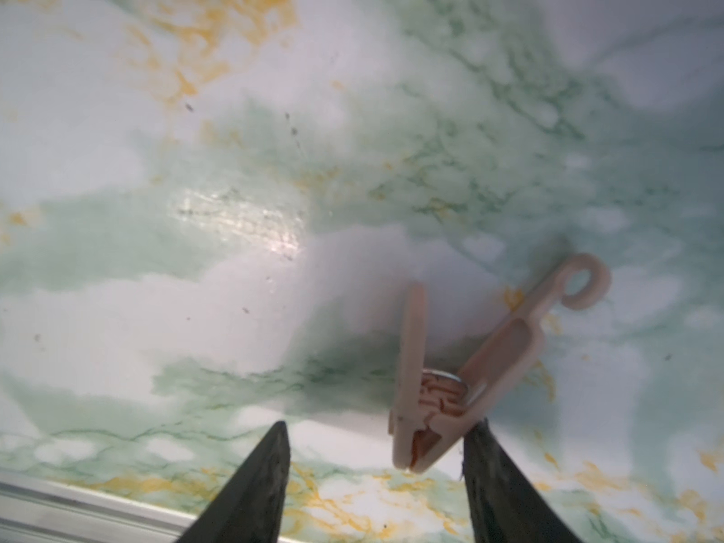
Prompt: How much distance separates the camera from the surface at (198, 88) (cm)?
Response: 6.8 cm

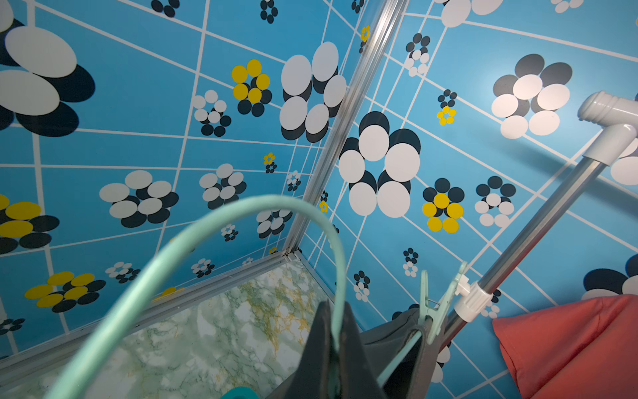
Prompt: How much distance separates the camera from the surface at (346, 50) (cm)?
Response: 52.4 cm

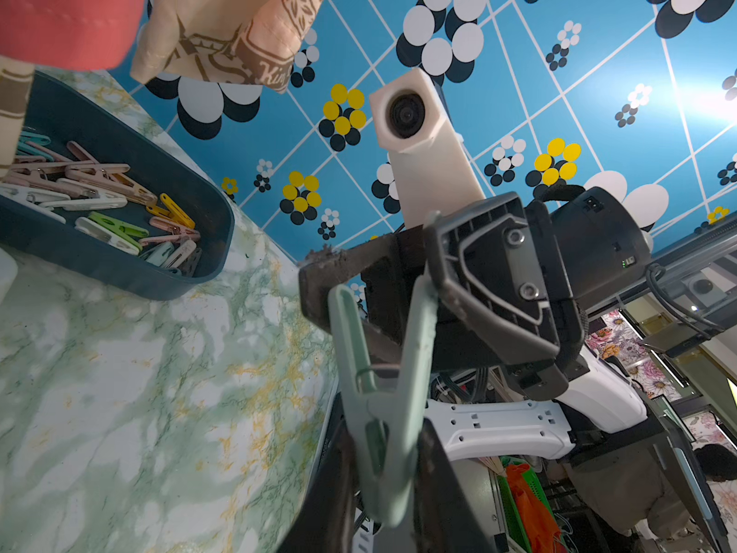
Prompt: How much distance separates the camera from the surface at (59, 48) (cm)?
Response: 7.5 cm

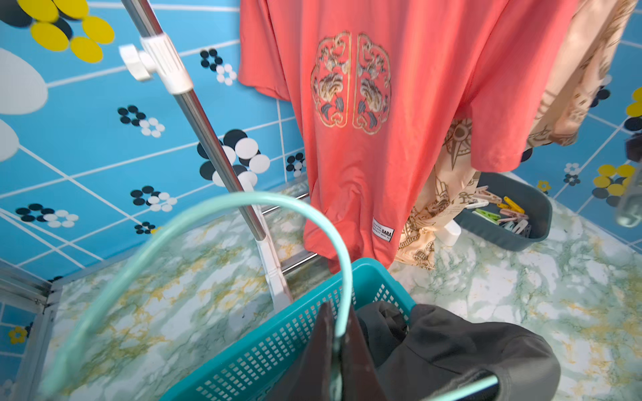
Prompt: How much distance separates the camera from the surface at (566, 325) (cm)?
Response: 40.6 cm

